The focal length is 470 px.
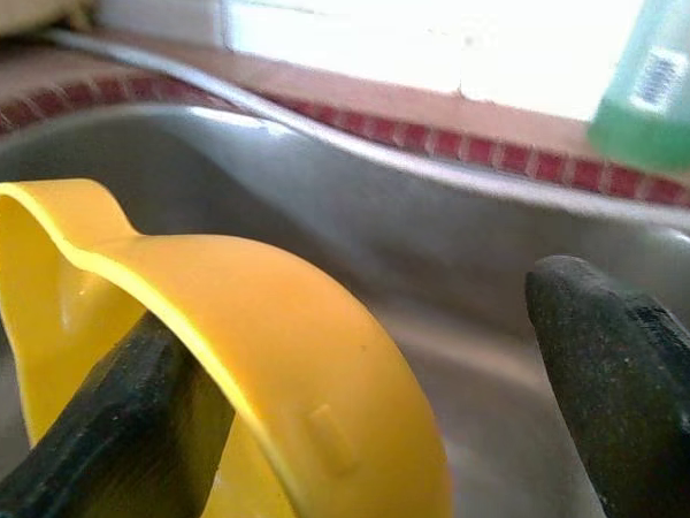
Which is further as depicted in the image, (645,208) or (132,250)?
(645,208)

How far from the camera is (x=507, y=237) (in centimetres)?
25.4

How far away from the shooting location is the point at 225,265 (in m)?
0.08

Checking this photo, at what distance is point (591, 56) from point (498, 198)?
122 millimetres

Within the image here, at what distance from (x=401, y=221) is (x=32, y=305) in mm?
198

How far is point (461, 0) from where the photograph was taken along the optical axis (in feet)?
0.94

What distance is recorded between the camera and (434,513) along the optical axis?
0.248ft

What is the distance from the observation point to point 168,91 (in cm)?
30.3

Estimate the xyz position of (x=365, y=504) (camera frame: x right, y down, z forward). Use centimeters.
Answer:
(0.3, 3.3, 6.2)

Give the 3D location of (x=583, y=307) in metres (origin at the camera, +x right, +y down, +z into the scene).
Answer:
(0.040, 0.008, 0.076)

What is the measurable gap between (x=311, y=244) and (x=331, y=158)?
69 mm

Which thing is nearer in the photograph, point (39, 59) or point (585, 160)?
point (585, 160)

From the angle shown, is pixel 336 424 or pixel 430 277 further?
pixel 430 277

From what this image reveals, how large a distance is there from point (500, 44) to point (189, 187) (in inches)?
9.09

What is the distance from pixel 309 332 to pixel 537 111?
0.961 ft

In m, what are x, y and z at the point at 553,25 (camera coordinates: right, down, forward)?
(0.129, -0.144, 0.276)

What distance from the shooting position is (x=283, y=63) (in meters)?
0.35

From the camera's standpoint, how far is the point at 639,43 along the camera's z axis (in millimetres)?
220

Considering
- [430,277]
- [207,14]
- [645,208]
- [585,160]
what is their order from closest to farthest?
[645,208]
[585,160]
[430,277]
[207,14]

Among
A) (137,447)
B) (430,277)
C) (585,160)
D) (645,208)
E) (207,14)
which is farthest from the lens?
(207,14)

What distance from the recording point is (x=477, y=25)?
29.0cm

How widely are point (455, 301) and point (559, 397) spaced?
21.7 cm

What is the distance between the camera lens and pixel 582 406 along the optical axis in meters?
0.08
